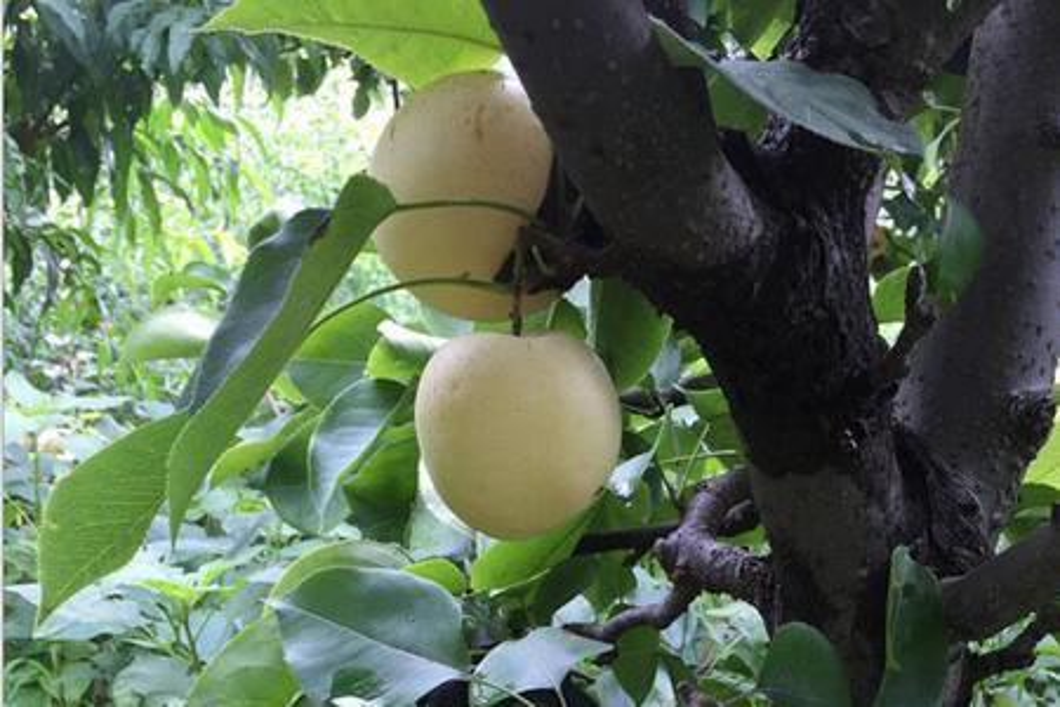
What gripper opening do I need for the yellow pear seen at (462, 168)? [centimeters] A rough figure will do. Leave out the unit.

8

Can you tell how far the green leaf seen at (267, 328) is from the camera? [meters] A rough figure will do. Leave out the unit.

0.64

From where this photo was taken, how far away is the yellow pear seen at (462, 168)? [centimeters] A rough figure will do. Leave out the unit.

71

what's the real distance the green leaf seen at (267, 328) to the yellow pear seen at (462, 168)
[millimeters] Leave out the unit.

111

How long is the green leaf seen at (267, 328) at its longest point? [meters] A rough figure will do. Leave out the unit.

0.13

